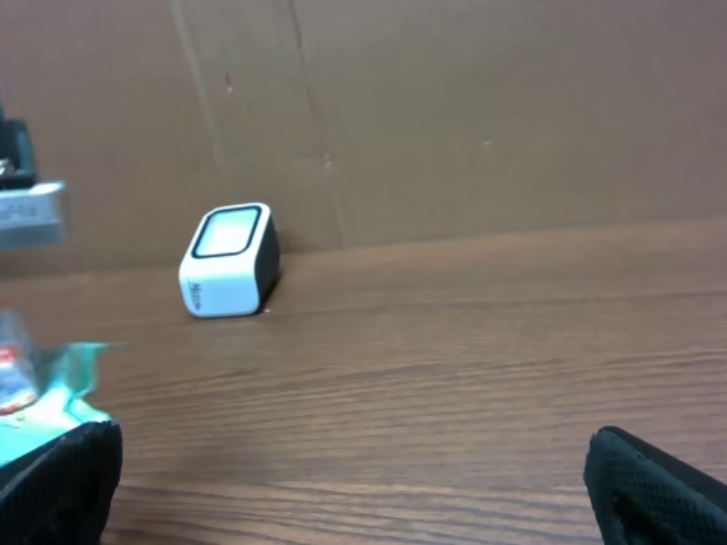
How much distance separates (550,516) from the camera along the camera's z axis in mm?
270

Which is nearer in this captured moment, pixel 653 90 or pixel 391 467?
pixel 391 467

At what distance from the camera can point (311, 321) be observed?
0.50 metres

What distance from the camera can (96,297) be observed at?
25.86 inches

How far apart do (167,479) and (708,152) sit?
609mm

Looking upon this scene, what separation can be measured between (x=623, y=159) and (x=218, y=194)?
0.50 metres

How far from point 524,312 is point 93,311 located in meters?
0.52

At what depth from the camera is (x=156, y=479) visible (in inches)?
13.54

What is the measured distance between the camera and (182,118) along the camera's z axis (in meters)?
0.62

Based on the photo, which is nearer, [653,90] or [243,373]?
[243,373]

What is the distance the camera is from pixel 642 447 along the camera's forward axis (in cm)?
8.1

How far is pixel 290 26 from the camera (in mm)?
550

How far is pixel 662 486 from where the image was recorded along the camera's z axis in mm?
73

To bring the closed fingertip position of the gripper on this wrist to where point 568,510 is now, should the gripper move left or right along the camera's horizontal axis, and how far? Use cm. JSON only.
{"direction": "right", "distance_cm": 11.5}

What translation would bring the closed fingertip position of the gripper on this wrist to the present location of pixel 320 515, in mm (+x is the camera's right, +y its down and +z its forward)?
(-24, 112, 200)

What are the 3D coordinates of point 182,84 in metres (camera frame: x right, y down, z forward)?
(-0.225, -0.234, 0.603)

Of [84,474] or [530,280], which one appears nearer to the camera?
[84,474]

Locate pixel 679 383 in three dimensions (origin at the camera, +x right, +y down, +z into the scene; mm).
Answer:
(217, 77, 340)

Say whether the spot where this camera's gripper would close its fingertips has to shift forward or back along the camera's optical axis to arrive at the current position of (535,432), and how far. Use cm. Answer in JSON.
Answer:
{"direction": "forward", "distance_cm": 23.0}

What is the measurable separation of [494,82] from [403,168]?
0.458 feet

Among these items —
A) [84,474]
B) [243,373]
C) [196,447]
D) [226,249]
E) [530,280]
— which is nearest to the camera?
[84,474]

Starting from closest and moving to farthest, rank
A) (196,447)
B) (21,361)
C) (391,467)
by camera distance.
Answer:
(21,361)
(391,467)
(196,447)

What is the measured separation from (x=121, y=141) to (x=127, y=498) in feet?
1.61

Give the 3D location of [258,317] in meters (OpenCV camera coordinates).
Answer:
(-0.114, 0.048, 0.529)

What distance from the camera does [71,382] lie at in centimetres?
20.4

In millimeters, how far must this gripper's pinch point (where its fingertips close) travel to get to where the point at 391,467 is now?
243

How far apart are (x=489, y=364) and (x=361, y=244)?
302 millimetres
